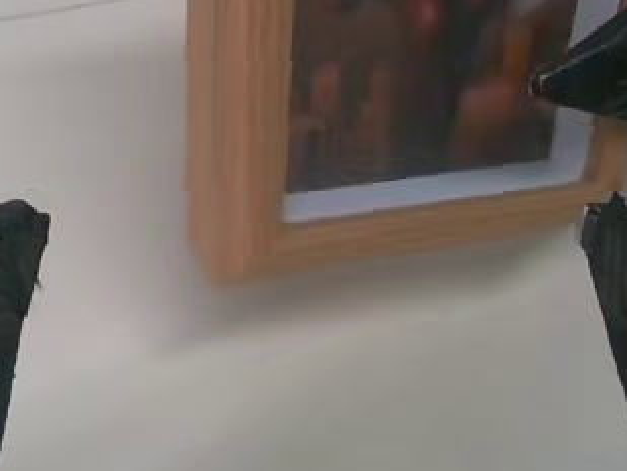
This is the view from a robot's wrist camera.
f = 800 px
The spot at (341, 128) or the spot at (445, 295), farther from camera? Answer in JSON. -> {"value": "spot at (445, 295)"}
The spot at (321, 88) is how far from the spot at (297, 118)? Give it in mm. Answer in JSON. -> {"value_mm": 8}
What's the 3D distance the spot at (376, 171) to the spot at (368, 80)? Give it in mm. Answer in JSON. -> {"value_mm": 23}
